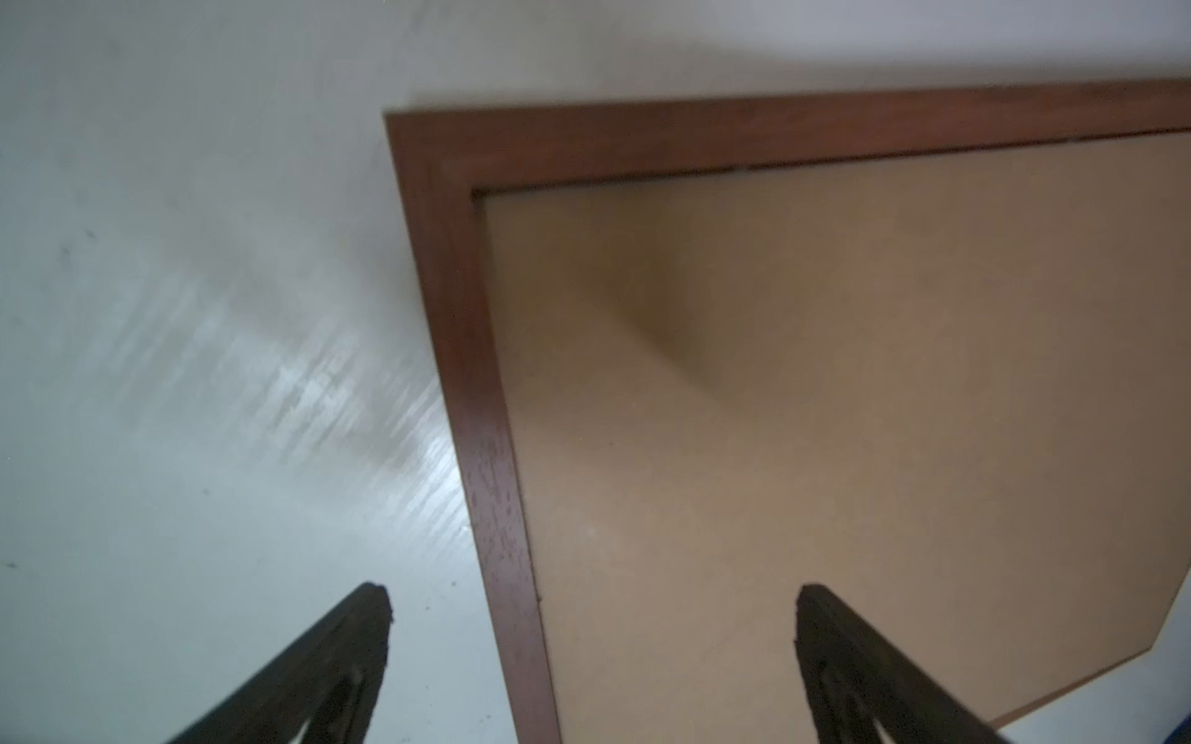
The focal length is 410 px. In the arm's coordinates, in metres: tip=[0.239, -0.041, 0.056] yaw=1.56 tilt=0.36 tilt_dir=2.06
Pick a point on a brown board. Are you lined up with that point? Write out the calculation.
Brown board: at (850, 376)
Going straight down, the gripper lands at: (545, 494)
Offset right in the picture ≈ 0.111 m
Offset up in the picture ≈ 0.030 m
Picture right, in the arm's axes = (cos(yaw), sin(yaw)) = (cos(1.56), sin(1.56)) = (0.011, 1.000)
Picture up, in the arm's axes = (-sin(yaw), cos(yaw)) = (-1.000, 0.011)
Move = offset right × picture right + offset up × picture up = 0.111 × (0.011, 1.000) + 0.030 × (-1.000, 0.011) = (-0.029, 0.111) m
Goal = tip + move = (0.239, -0.041) + (-0.029, 0.111) = (0.210, 0.070) m
Distance to move = √((-0.029)² + 0.111²) = 0.115 m
Lined up (within 0.02 m)? 0.115 ≥ 0.02, so no
